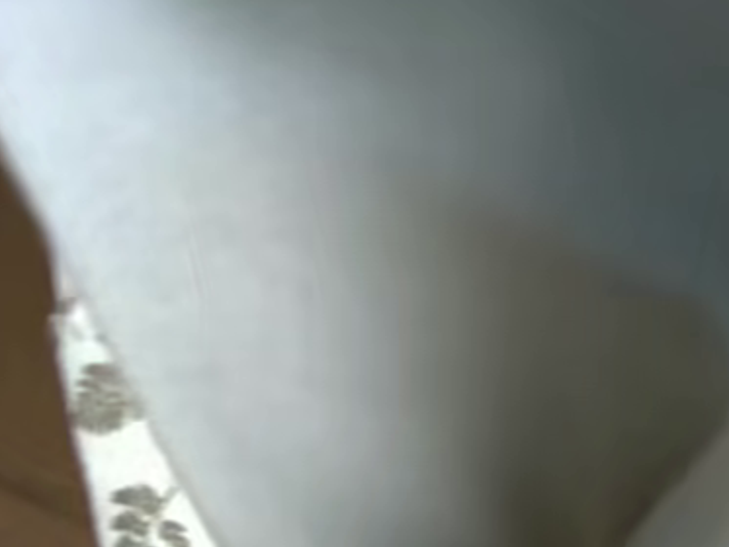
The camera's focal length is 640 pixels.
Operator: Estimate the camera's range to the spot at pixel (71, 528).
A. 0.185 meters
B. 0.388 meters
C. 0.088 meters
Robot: B.
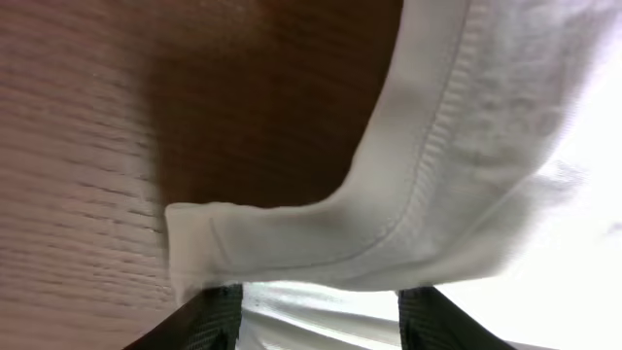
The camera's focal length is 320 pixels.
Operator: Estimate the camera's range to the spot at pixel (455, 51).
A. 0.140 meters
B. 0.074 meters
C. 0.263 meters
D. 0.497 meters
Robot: B.
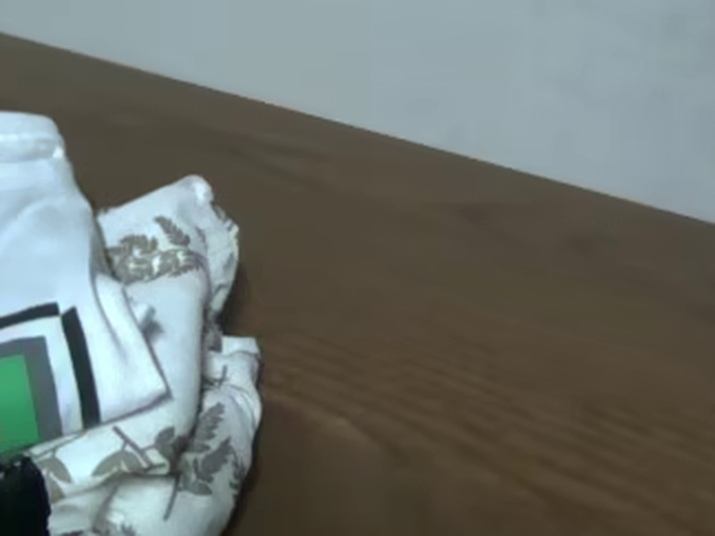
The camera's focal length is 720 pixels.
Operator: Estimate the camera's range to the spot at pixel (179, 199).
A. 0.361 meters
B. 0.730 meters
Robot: A.
